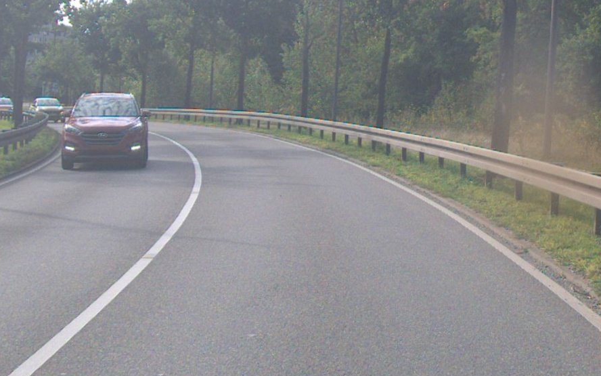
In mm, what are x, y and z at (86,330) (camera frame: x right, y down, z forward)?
(-1429, 910, 7701)

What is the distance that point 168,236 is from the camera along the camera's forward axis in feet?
43.1

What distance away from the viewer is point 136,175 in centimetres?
2408

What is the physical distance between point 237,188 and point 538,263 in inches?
414

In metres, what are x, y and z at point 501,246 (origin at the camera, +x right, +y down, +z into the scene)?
(2.16, 0.60, 11.64)

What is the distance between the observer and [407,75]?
60665 millimetres

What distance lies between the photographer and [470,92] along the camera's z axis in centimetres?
5553

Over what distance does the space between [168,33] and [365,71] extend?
12146 millimetres

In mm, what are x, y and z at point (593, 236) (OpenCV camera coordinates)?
(3061, 498, 11279)

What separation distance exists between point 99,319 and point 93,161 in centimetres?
1781

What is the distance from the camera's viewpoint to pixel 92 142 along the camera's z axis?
83.4ft

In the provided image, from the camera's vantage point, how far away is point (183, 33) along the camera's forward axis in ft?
216

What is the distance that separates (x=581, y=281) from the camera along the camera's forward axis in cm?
907

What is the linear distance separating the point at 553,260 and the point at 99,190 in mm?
11469

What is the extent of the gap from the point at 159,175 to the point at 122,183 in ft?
7.18

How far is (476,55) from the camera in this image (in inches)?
2134

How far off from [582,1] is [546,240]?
43781 millimetres

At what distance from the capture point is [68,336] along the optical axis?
7.59 meters
